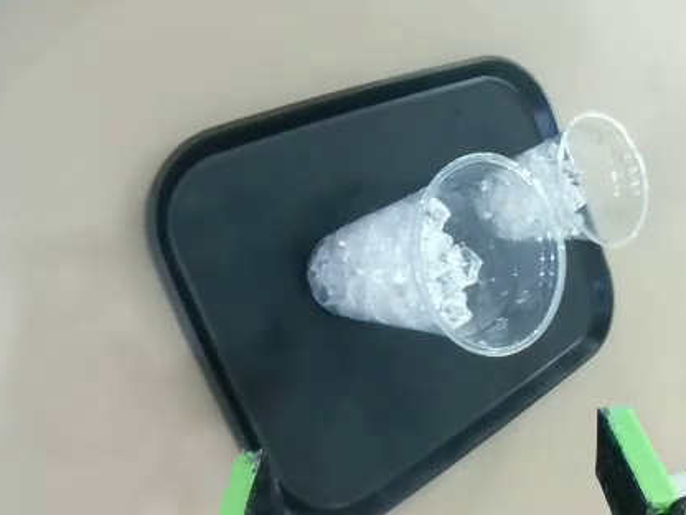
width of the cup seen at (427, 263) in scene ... 0.109m
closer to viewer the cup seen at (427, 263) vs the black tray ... the cup
